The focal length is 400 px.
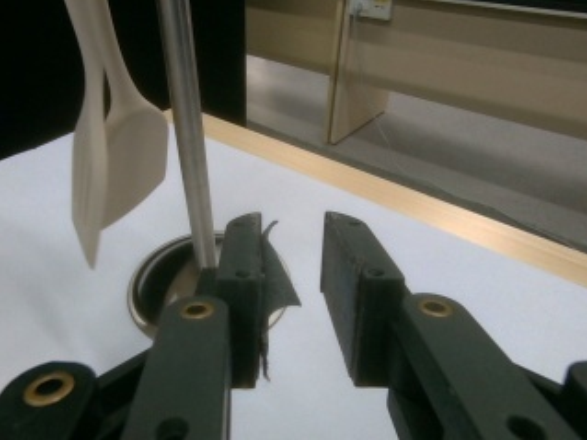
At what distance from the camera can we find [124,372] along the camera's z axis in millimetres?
64

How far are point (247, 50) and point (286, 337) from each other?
1.82 meters

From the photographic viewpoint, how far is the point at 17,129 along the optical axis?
0.90m

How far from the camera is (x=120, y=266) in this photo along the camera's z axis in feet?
1.23

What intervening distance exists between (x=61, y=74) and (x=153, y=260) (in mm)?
827

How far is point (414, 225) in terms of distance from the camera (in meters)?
0.46

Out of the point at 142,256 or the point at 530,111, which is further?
the point at 530,111

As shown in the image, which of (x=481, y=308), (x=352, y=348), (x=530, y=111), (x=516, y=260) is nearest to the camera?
(x=352, y=348)

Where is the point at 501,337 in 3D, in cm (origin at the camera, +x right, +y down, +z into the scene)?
(16.9, 9.6, 34.2)

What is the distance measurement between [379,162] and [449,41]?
0.57 m

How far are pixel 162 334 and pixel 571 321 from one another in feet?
1.31

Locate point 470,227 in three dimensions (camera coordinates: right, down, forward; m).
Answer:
(0.204, 0.009, 0.484)

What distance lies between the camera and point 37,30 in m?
0.86

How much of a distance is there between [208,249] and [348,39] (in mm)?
1570

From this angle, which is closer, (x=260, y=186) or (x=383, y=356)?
(x=383, y=356)

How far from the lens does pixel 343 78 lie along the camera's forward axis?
1762 mm

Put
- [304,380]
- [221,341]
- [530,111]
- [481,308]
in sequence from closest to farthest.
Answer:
1. [221,341]
2. [304,380]
3. [481,308]
4. [530,111]

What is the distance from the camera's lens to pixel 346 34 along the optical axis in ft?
5.39

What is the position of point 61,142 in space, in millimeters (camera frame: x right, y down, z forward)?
(-336, -112, 549)

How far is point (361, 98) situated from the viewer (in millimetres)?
1980

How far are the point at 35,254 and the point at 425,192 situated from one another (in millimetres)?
1556

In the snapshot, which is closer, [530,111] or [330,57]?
[530,111]

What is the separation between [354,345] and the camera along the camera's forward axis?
8.2 cm
